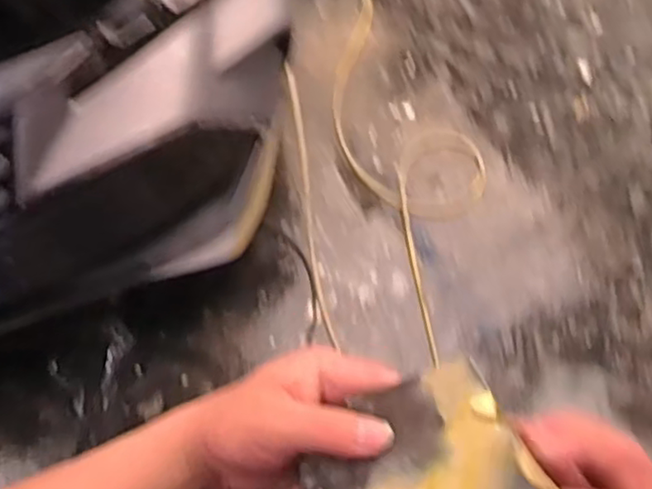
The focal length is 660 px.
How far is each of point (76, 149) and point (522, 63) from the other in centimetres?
134.1

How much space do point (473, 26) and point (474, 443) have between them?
1.861m

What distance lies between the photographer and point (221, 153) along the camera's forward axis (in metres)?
1.264

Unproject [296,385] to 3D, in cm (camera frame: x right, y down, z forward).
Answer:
(-1.4, 7.2, 33.8)

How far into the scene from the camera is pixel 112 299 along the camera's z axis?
152.6 cm

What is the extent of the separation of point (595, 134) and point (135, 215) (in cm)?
126.1

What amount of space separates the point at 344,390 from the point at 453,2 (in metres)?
1.888

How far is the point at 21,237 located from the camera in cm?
106.7

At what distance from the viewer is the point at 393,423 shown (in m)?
0.322

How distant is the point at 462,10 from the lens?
6.503ft

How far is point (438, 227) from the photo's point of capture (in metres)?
1.675

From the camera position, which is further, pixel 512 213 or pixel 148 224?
pixel 512 213

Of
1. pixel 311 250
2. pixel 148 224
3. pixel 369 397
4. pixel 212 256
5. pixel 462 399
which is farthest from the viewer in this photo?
pixel 311 250

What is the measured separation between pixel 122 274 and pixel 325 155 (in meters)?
0.647

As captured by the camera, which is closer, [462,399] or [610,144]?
[462,399]

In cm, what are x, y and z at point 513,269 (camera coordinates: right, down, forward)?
(47.7, 6.2, 163.9)

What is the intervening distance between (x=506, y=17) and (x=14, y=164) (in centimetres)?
152.4

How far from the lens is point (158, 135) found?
110.2cm

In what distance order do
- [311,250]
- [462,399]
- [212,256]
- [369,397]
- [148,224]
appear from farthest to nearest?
[311,250], [212,256], [148,224], [369,397], [462,399]

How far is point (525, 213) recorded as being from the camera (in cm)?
167.4

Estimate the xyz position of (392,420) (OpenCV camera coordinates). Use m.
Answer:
(0.034, 0.087, 0.324)

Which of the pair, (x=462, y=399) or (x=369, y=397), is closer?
(x=462, y=399)

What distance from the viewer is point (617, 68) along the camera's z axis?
6.175 ft
